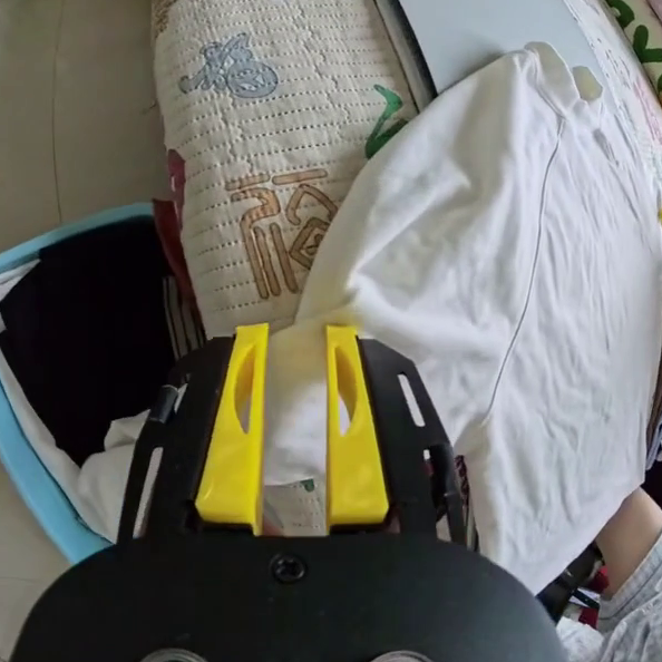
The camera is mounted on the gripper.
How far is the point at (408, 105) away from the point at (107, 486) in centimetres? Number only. 54.5
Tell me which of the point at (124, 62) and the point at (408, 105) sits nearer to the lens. point at (408, 105)
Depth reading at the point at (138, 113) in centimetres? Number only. 50.5
